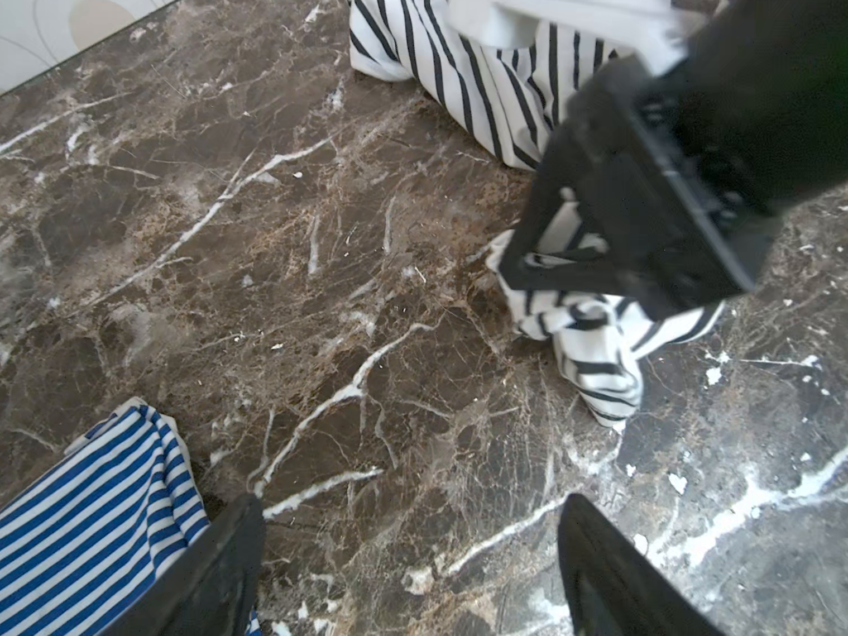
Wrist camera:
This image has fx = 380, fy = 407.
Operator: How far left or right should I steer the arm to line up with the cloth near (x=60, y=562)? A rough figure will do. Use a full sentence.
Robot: To be in line with the cloth near (x=60, y=562), the fingertips should slide 18 centimeters to the left.
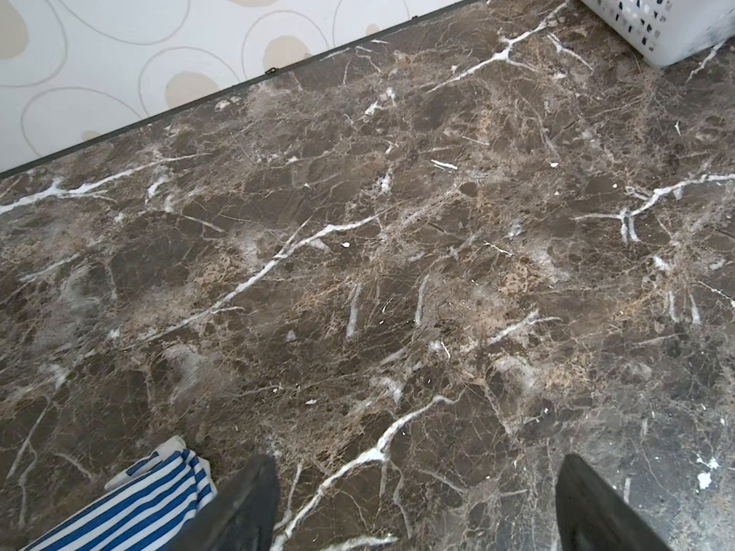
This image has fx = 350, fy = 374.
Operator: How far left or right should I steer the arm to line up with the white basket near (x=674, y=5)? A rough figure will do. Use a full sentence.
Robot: To be in line with the white basket near (x=674, y=5), the fingertips should slide 24 centimeters to the right.
